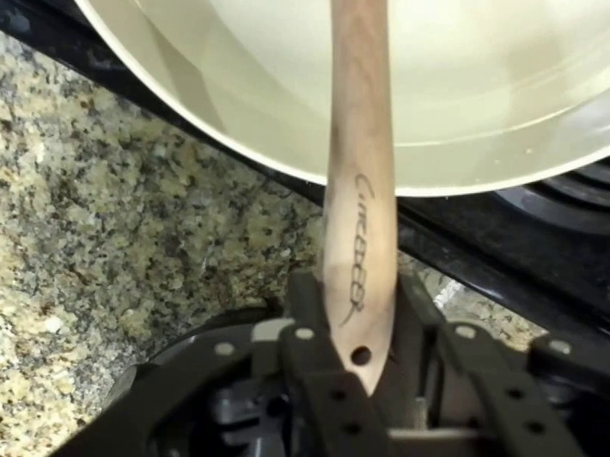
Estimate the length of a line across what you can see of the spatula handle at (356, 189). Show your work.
True size ≈ 2.0 cm
Edges: (326, 189), (395, 189)
Size in pixels = 395 - 326 = 69 px
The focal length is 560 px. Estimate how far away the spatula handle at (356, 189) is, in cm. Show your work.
Depth = focal length · true size / size in pixels = 560 · 2.0 / 69 = 16.2 cm
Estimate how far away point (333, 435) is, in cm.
8.7
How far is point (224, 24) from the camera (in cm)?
23.9
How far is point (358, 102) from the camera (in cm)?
16.5
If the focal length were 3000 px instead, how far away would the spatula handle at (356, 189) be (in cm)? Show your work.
Depth = focal length · true size / size in pixels = 3000 · 2.0 / 69 = 87.0 cm
